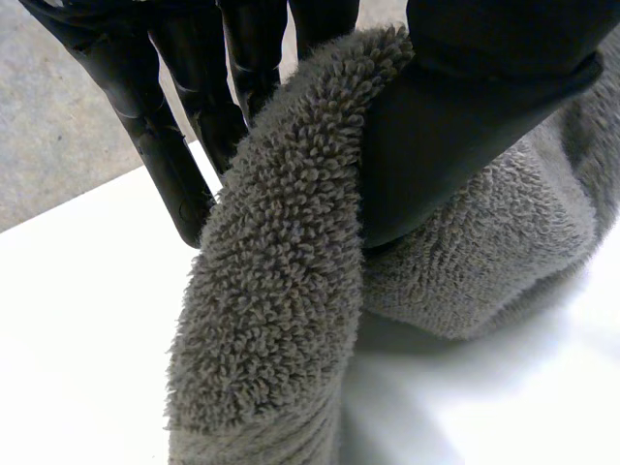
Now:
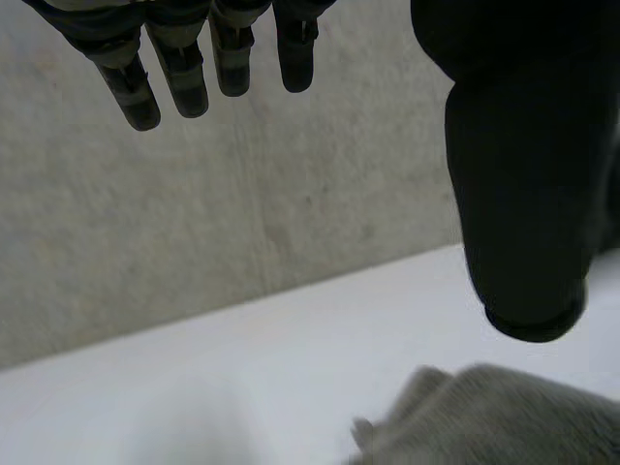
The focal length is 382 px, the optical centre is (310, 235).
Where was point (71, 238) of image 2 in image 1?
out of view
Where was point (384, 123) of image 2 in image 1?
out of view
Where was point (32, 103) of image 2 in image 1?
out of view
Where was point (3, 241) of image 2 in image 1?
out of view
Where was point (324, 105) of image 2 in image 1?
out of view
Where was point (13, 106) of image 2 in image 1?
out of view
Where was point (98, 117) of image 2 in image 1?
out of view
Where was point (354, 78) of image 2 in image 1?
out of view
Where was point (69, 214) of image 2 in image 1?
out of view
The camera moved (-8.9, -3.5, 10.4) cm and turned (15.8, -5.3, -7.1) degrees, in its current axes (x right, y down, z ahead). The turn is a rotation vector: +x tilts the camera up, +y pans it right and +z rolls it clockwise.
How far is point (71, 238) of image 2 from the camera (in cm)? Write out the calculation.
Same point in image 1: out of view, so can't triangulate
Depth ≈ 55.6 cm
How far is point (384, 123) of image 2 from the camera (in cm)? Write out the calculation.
Same point in image 1: out of view, so can't triangulate
Depth ≈ 72.6 cm
